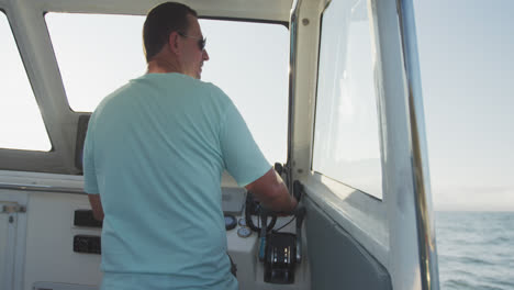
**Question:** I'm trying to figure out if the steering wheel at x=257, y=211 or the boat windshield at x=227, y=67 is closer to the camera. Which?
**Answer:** The steering wheel is closest.

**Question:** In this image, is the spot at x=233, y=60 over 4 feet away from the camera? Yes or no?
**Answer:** Yes

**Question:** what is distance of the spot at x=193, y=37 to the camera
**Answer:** That's 5.3 feet.

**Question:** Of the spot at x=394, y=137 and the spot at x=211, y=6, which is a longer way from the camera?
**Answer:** The spot at x=211, y=6 is deeper.

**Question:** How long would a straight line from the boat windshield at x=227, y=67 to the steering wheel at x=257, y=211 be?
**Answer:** Estimated: 2.5 feet.

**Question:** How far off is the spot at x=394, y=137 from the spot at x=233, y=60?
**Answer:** Somewhere around 5.1 feet.

